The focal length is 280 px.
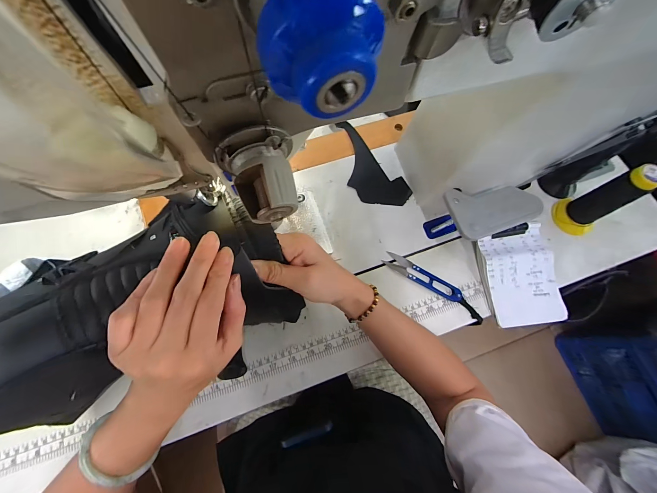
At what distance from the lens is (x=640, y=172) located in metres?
0.349

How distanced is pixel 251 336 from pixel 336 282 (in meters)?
0.184

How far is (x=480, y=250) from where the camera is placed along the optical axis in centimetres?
41.9

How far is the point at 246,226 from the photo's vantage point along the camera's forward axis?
0.223 metres

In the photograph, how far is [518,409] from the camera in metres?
1.250

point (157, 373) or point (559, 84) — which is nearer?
point (157, 373)

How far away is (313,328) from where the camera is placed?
388mm

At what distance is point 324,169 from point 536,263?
0.352 metres

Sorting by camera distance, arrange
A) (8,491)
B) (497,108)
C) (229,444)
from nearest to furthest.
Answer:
(497,108), (8,491), (229,444)

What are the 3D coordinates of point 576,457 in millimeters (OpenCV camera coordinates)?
(893, 757, 1007)

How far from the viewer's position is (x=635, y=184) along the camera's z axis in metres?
0.354

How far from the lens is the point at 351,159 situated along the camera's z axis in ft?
1.480

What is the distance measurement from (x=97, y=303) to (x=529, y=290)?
0.503m

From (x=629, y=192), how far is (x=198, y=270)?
0.518 meters

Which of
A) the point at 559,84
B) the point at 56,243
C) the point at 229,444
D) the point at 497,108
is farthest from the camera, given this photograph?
the point at 229,444

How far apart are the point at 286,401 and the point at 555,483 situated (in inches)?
16.39

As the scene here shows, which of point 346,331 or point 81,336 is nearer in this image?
point 81,336

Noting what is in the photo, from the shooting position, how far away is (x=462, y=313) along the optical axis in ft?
1.319

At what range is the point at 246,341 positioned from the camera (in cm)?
37.9

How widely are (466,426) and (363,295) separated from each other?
0.158 metres

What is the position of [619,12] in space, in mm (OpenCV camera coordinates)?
(305, -245, 294)

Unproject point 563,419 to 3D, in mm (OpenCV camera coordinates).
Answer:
(937, 691, 1117)

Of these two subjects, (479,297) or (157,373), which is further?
(479,297)
